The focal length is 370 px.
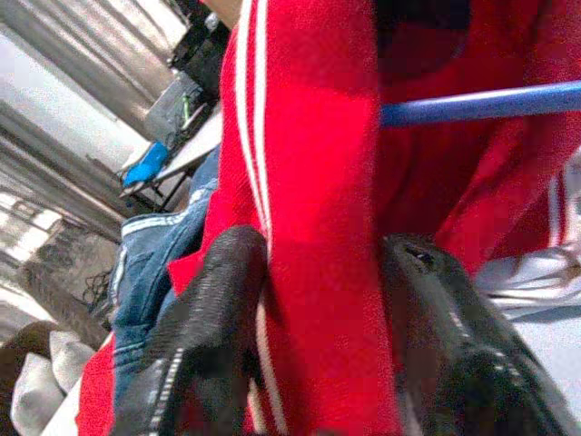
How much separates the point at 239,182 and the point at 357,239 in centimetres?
4.2

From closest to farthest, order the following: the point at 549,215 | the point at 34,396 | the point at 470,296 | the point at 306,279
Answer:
the point at 470,296 < the point at 306,279 < the point at 549,215 < the point at 34,396

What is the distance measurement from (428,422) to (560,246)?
0.133 meters

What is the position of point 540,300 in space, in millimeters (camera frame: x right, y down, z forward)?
(106, 34, 156)

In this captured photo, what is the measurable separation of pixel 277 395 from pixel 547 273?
131 mm

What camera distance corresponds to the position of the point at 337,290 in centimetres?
9.1

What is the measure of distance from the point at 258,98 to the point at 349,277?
5.1 centimetres

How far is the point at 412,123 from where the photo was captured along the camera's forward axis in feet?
0.307

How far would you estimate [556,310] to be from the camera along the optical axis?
157 millimetres

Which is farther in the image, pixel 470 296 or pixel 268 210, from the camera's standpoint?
pixel 268 210

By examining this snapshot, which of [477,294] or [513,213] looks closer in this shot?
[477,294]

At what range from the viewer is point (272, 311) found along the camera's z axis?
0.096 metres

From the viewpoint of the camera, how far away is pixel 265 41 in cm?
8.8

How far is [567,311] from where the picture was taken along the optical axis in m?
0.154

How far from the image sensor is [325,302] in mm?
92

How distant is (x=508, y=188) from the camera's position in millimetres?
110

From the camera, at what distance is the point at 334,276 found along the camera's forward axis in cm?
9.0

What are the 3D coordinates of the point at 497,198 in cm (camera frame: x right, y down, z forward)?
(6.4, -0.6, 11.4)

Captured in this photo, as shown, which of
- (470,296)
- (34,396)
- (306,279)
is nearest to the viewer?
(470,296)

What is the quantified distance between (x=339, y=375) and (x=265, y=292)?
28mm

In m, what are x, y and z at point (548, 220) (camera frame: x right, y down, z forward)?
(0.112, 0.000, 0.159)

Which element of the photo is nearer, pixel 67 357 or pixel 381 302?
pixel 381 302

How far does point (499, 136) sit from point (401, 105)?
0.113ft
